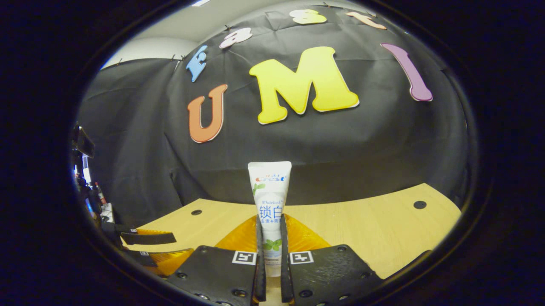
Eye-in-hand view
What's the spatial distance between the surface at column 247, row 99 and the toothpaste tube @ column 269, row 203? 53.2 cm
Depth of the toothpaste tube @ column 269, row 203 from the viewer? 13.0 cm
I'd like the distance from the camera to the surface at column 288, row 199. 50.3 cm
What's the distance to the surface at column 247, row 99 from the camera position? 53.2 cm
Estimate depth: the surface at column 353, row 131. 36.6 cm
